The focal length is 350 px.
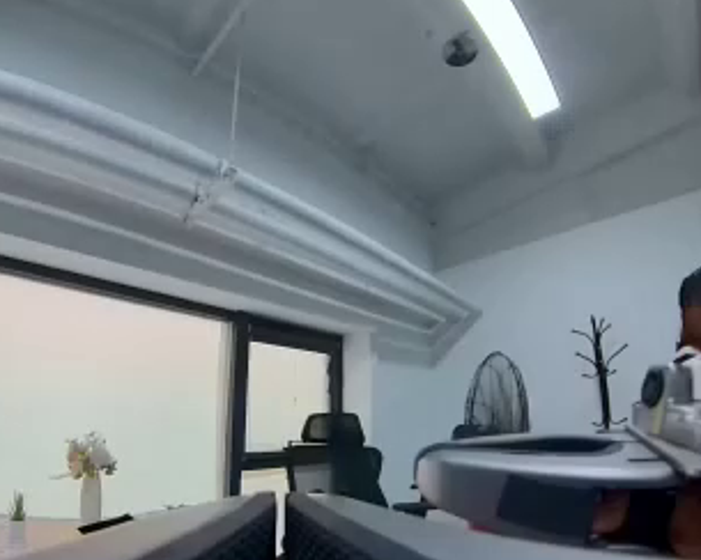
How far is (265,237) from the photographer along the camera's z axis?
165.6cm

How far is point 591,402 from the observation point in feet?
7.531

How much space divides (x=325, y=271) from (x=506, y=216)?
202.5 cm

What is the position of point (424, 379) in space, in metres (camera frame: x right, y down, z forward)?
(0.681, 0.889, 3.069)

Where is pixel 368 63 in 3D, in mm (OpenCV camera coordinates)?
(166, -1479, 2231)

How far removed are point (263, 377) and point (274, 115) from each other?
182.0 centimetres

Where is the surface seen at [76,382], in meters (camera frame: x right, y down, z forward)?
(-1.289, 0.469, 1.274)

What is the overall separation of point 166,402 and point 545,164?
360.1 centimetres

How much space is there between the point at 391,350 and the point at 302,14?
2447mm

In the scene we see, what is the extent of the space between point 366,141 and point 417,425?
2.445m

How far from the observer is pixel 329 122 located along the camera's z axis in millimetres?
2686

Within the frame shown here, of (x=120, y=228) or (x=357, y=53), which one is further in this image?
(x=357, y=53)

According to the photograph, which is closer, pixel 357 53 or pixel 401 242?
pixel 357 53

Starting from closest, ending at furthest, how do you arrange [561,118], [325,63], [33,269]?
1. [33,269]
2. [325,63]
3. [561,118]

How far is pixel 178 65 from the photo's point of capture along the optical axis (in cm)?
178.3

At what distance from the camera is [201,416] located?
1.724m

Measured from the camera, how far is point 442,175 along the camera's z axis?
133.31 inches

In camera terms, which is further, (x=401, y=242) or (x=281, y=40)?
(x=401, y=242)

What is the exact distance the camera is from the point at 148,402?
1.516 meters

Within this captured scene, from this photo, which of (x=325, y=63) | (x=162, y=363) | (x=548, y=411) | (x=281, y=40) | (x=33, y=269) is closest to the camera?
(x=33, y=269)

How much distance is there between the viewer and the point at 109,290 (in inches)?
58.35

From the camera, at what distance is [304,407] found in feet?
7.535

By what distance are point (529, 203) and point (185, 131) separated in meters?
2.869
